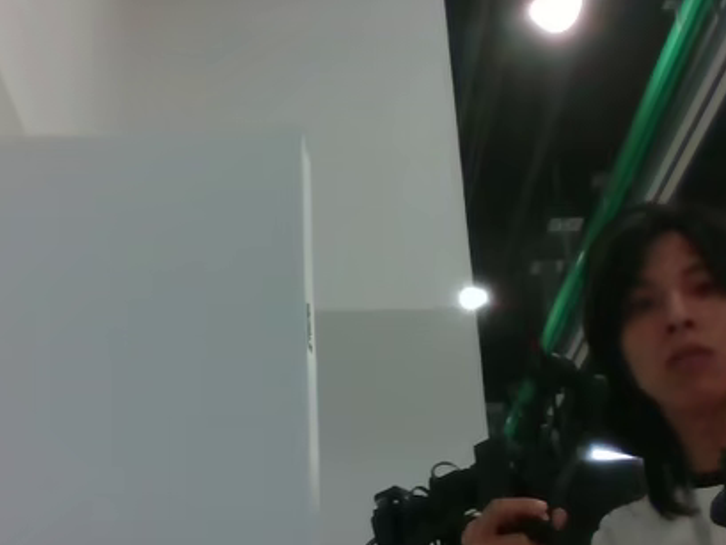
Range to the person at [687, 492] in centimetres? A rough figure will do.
about 111 cm
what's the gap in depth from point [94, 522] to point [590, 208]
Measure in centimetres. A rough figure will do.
about 379 cm
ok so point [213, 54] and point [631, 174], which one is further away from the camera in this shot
point [631, 174]
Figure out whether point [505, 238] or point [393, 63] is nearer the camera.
point [393, 63]
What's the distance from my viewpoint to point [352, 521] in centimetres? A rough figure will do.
about 175 cm
